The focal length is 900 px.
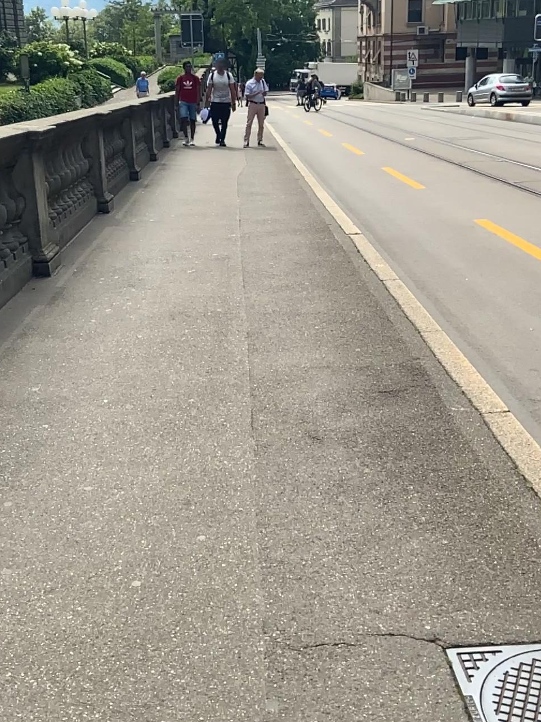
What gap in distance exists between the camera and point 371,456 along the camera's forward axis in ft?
11.5

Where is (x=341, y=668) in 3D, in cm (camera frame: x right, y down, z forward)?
(18, 76, 230)

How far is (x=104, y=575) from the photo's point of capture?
8.84 feet

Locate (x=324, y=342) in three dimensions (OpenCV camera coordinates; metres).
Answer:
(0.29, -0.10, 4.84)

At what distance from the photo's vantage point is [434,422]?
3.85 meters

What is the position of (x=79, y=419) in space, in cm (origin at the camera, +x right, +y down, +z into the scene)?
(-80, 24, 383)

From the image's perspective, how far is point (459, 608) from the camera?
2542mm

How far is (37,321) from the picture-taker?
4.93m

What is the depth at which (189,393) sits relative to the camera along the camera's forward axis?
13.6 feet

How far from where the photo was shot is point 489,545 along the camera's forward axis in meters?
2.88

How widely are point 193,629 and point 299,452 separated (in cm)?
120

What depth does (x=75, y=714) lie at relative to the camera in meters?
2.14

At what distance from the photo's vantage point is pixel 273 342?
4821mm

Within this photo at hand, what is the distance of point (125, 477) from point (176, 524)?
408 millimetres
